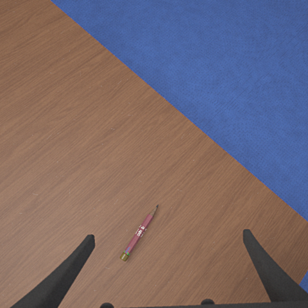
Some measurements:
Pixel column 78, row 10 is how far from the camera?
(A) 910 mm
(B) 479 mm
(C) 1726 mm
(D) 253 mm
C

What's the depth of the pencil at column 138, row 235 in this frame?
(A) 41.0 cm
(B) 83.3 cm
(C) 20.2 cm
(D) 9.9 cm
A

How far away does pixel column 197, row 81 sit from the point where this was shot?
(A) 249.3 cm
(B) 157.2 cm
B

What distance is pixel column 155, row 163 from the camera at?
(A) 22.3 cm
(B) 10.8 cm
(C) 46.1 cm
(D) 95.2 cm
C

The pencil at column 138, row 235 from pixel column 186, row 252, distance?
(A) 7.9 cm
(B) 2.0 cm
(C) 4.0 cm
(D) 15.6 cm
A

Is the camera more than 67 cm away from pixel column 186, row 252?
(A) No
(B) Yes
A

